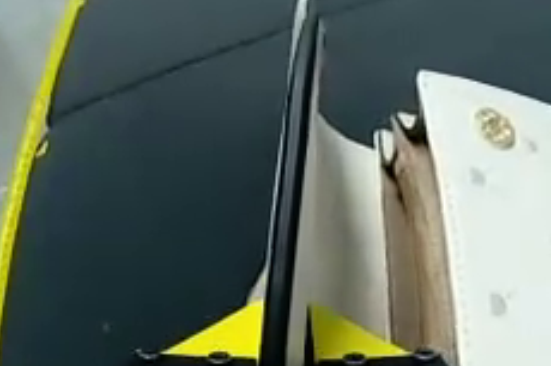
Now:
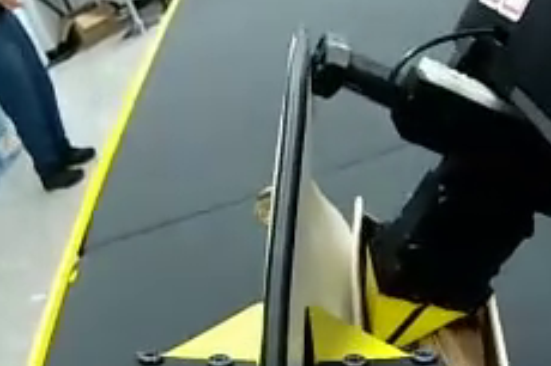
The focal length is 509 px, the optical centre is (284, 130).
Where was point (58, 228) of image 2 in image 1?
[16, 114]
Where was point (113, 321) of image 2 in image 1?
[89, 199]
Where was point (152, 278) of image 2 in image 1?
[130, 145]
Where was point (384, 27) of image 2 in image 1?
out of view
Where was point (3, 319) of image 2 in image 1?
out of view
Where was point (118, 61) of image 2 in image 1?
out of view
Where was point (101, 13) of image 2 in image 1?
out of view
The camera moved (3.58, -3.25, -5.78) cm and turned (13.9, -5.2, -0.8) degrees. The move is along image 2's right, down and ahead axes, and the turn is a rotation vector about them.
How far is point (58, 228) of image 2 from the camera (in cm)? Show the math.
In image 1: (16, 114)
Lens distortion: too large to triangulate
Depth by eye ≈ 232.2 cm
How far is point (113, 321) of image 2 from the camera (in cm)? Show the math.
In image 1: (89, 199)
Lens distortion: too large to triangulate
Depth by eye ≈ 42.5 cm
